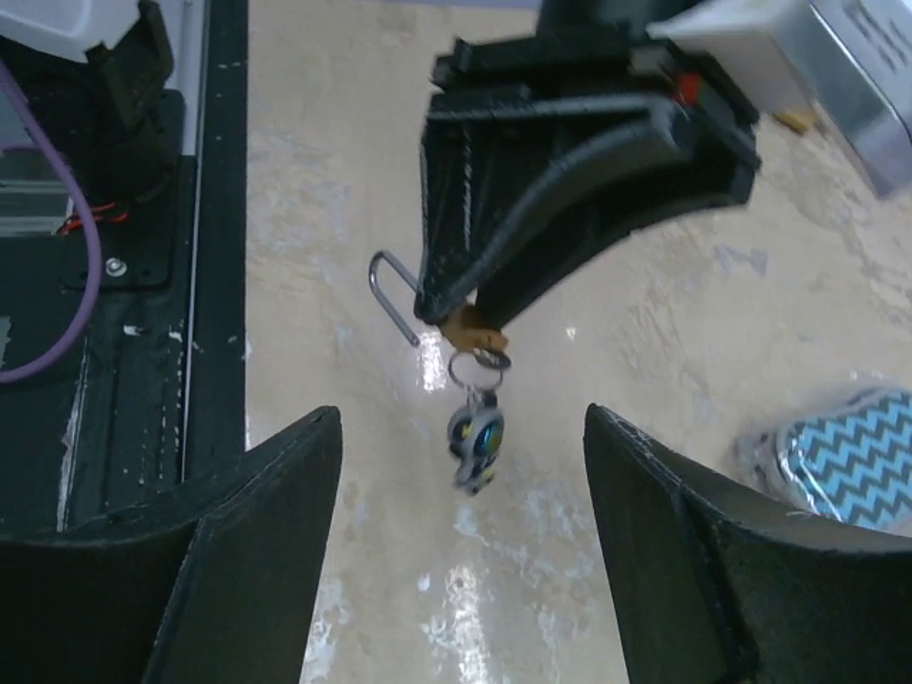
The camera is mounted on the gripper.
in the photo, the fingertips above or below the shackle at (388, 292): below
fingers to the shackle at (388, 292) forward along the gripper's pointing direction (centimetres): 24
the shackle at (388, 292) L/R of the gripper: left
